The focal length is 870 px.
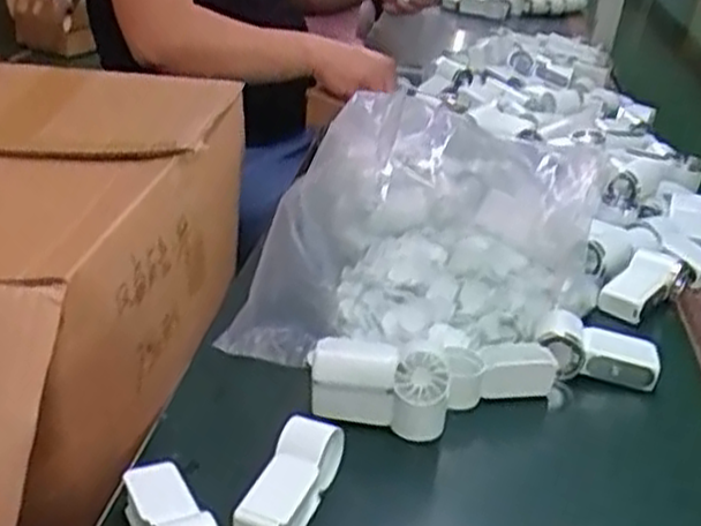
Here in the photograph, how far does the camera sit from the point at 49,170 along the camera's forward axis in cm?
67.8

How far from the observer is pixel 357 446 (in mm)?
581

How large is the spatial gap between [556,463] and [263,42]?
24.72 inches

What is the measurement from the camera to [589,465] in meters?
0.63

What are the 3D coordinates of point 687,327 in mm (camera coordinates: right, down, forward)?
(284, 54, 745)

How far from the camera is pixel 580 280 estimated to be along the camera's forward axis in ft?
2.50

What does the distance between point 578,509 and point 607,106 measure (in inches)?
27.21

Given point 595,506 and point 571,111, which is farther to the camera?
point 571,111

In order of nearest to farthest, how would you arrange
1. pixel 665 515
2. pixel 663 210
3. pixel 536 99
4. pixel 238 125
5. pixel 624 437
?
pixel 665 515 < pixel 624 437 < pixel 238 125 < pixel 663 210 < pixel 536 99

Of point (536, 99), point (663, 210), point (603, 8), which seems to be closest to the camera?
point (663, 210)

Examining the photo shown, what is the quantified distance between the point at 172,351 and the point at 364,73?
462mm

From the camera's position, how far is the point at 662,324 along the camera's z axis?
751 millimetres

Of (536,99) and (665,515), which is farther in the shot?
(536,99)

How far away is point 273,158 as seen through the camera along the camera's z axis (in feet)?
4.18

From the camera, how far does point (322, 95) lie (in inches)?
41.60

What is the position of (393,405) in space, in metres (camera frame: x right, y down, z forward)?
(0.029, 0.095, 0.584)

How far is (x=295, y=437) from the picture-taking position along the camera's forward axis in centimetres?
53.9

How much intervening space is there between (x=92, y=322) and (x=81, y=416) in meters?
0.06

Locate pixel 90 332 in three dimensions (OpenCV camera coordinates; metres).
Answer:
(-0.152, 0.041, 0.503)

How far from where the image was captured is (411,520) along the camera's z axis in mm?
549

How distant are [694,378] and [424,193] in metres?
0.28

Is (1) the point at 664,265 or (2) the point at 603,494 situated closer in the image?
(2) the point at 603,494

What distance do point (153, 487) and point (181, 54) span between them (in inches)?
27.04
